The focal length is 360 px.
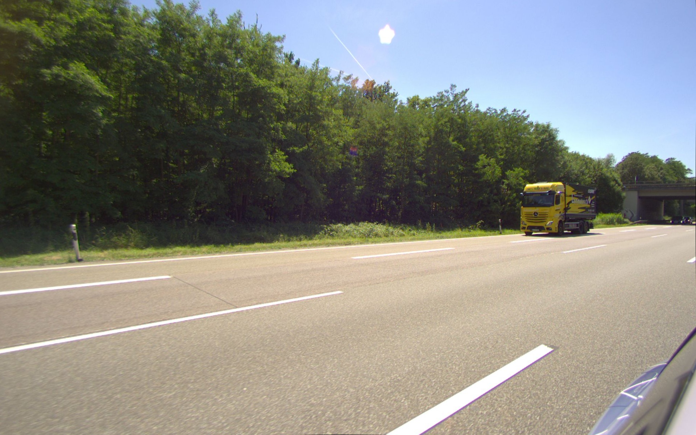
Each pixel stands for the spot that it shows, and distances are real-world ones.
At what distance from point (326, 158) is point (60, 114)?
1497 centimetres

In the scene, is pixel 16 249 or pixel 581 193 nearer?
pixel 16 249

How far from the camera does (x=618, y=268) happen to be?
9.92 m

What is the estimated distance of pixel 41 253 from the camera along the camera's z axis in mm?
12223

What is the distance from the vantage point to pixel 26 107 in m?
14.6

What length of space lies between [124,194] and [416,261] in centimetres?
1589

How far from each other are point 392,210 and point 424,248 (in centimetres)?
1988

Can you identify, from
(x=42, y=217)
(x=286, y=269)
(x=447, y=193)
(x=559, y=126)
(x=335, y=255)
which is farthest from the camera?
(x=559, y=126)

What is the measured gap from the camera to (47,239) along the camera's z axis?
14.2 metres

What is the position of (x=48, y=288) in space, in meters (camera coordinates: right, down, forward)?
(-5.70, 1.40, 6.96)

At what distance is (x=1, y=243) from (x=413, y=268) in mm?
14659

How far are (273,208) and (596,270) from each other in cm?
2104

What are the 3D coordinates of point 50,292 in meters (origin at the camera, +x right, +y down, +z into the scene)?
(-5.44, 1.42, 6.70)

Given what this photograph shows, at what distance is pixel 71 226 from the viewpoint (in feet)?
45.8

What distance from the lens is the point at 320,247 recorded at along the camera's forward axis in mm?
15547

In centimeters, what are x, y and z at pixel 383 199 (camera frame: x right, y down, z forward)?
(394, -131, 3539)

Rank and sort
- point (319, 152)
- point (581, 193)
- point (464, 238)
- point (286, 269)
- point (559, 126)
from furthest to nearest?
1. point (559, 126)
2. point (581, 193)
3. point (319, 152)
4. point (464, 238)
5. point (286, 269)

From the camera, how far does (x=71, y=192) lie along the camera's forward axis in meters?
15.9

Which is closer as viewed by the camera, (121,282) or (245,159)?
(121,282)

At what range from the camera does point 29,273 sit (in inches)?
344

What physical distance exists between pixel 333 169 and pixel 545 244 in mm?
15681

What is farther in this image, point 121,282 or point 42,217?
point 42,217

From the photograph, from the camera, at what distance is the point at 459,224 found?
3346 cm
